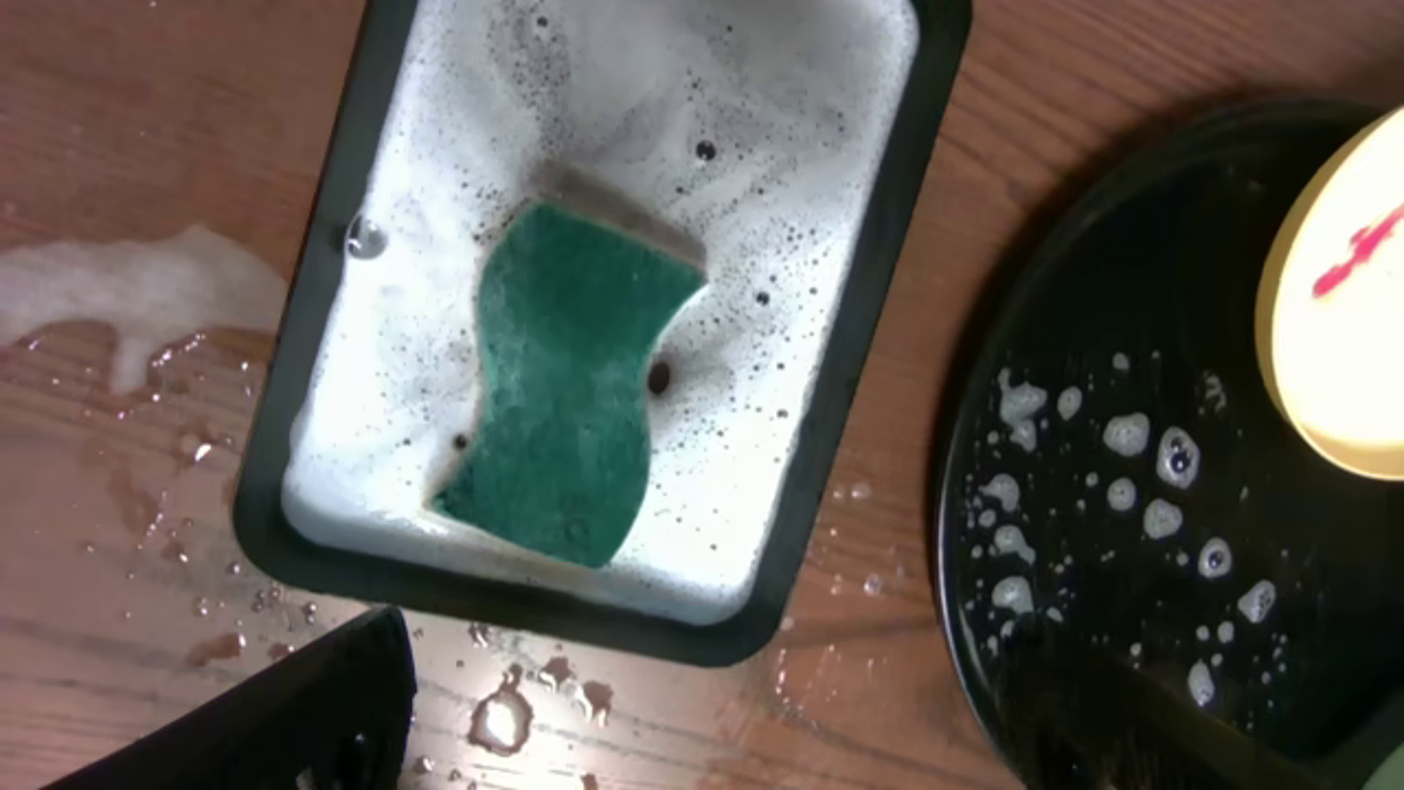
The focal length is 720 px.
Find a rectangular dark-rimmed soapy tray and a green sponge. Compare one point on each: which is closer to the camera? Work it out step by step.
Rectangular dark-rimmed soapy tray: pixel (865, 330), depth ≈ 28.9 cm
Green sponge: pixel (558, 385), depth ≈ 24.6 cm
Depths: 24.6 < 28.9
Closer: green sponge
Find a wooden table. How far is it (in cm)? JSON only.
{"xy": [110, 472], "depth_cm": 24.1}
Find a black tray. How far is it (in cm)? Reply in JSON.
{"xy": [1097, 547], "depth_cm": 33.0}
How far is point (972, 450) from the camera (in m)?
0.31
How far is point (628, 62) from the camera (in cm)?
25.8
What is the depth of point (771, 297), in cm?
28.2
